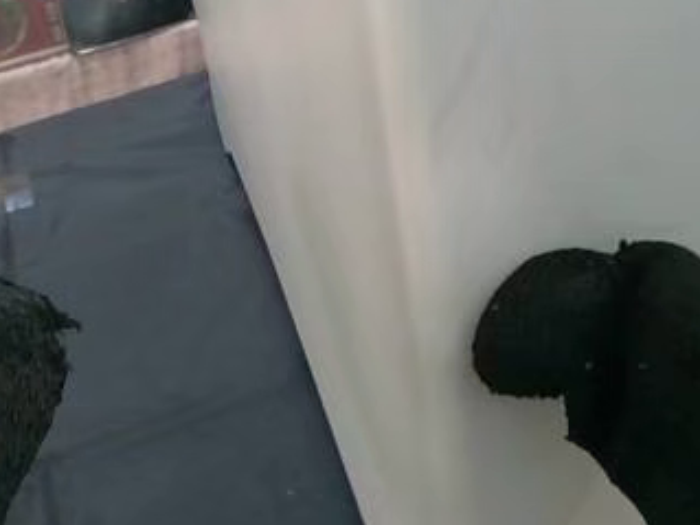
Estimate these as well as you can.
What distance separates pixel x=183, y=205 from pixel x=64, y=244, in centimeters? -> 7.2
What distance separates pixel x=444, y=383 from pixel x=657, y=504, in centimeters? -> 2.5
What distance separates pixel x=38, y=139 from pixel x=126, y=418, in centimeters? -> 46.4
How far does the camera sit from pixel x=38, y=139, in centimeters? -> 72.6
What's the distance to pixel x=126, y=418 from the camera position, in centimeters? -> 33.0
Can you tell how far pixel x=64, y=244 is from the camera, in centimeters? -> 49.7
